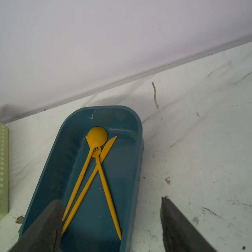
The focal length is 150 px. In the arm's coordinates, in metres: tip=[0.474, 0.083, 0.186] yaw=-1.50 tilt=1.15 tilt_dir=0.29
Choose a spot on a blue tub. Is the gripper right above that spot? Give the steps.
Blue tub: at (59, 153)
Going straight down, the gripper lands at: (158, 224)
Offset right in the picture ≈ -0.158 m
Offset up in the picture ≈ 0.111 m
Picture right, in the arm's axes = (cos(yaw), sin(yaw)) = (cos(-1.50), sin(-1.50)) = (0.071, -0.997)
Picture up, in the arm's axes = (-sin(yaw), cos(yaw)) = (0.997, 0.071)
Move = offset right × picture right + offset up × picture up = -0.158 × (0.071, -0.997) + 0.111 × (0.997, 0.071) = (0.099, 0.165) m
Target = tip + move = (0.474, 0.083) + (0.099, 0.165) = (0.573, 0.248) m
Distance to move = √(0.099² + 0.165²) = 0.192 m
Lined up (within 0.02 m)? 0.192 ≥ 0.02, so no
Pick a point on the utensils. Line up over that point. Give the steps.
Utensils: at (97, 167)
Going straight down, the gripper lands at: (158, 224)
Offset right in the picture ≈ -0.095 m
Offset up in the picture ≈ 0.088 m
Picture right, in the arm's axes = (cos(yaw), sin(yaw)) = (cos(-1.50), sin(-1.50)) = (0.071, -0.997)
Picture up, in the arm's axes = (-sin(yaw), cos(yaw)) = (0.997, 0.071)
Move = offset right × picture right + offset up × picture up = -0.095 × (0.071, -0.997) + 0.088 × (0.997, 0.071) = (0.081, 0.101) m
Target = tip + move = (0.474, 0.083) + (0.081, 0.101) = (0.555, 0.184) m
Distance to move = √(0.081² + 0.101²) = 0.129 m
Lined up to begin with (within 0.02 m)? 0.129 ≥ 0.02, so no
